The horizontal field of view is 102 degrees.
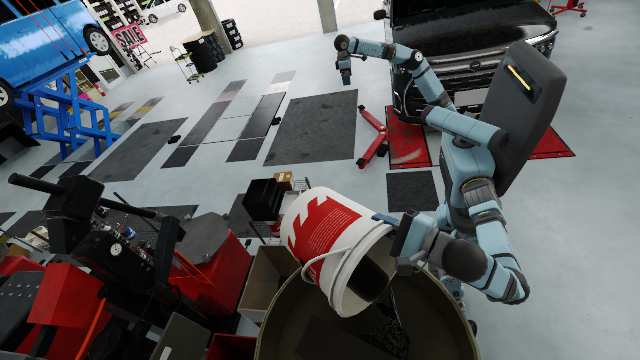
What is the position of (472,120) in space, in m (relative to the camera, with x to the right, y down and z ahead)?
(0.625, -0.244, 1.071)

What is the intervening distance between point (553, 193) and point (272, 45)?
866.4 centimetres

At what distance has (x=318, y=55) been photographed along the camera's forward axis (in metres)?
7.089

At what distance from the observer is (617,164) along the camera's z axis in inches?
107.36

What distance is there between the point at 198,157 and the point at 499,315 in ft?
15.501

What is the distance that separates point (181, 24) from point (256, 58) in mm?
13045

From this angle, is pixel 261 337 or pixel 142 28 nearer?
pixel 261 337

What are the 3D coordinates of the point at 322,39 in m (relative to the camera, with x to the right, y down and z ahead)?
(0.077, -4.311, 8.014)

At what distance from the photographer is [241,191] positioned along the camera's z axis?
3784 mm

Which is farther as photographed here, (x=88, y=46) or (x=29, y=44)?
(x=88, y=46)

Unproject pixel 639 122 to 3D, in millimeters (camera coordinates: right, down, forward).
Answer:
(3729, -671, 3048)

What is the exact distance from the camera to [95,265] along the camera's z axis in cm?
137.7

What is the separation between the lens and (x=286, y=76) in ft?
21.415

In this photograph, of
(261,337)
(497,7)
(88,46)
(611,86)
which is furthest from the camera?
(88,46)

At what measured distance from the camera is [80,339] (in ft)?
7.371

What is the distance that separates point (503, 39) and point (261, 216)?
3.235 metres

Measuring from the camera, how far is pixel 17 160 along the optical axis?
6.613m

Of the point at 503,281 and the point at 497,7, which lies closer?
the point at 503,281

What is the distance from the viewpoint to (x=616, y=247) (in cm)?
218.3

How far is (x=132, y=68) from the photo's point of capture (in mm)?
10170

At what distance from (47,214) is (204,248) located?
3.487ft

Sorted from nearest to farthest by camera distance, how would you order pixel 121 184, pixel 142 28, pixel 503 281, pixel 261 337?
pixel 503 281
pixel 261 337
pixel 121 184
pixel 142 28

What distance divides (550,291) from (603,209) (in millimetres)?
1078
